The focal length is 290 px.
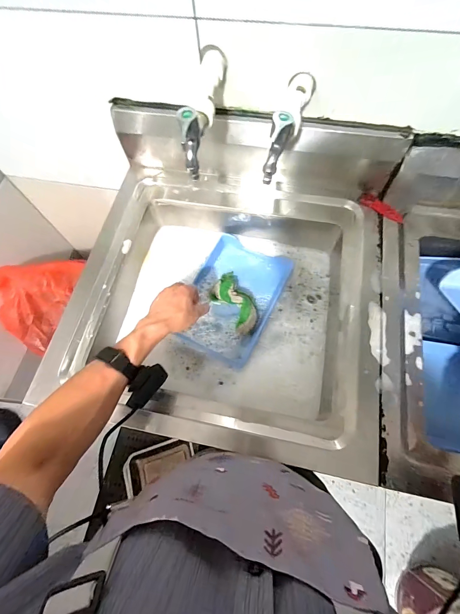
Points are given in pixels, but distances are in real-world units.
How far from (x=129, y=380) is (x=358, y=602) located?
1.105 ft

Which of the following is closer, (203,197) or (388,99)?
(388,99)

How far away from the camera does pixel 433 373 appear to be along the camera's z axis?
602 mm

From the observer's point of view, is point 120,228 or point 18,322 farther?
point 18,322

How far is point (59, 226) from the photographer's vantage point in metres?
1.247

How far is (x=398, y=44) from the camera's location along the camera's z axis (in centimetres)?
48.2

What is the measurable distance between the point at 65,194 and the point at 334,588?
144.8cm

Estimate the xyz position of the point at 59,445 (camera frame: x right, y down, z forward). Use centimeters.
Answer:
(-19.6, 15.9, 33.1)

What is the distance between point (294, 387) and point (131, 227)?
500mm

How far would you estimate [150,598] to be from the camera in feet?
0.600

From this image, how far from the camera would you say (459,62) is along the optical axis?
1.515ft

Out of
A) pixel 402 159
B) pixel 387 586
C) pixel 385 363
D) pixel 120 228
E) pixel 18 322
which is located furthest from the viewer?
pixel 387 586

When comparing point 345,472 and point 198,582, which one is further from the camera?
point 345,472

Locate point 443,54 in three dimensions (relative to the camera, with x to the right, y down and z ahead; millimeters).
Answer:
(347, -409, 466)

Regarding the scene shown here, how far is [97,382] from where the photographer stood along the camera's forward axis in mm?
381

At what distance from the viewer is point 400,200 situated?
64.3 cm

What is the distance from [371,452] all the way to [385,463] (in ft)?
0.077

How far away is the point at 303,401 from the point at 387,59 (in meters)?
0.639

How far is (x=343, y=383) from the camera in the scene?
498mm

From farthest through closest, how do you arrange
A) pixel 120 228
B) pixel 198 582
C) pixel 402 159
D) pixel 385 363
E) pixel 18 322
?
pixel 18 322 > pixel 120 228 > pixel 402 159 > pixel 385 363 > pixel 198 582

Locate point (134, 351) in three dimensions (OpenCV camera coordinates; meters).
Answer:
(-0.140, 0.065, 0.420)

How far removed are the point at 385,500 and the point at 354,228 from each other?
1.219 metres

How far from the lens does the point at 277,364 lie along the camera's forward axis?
0.618m
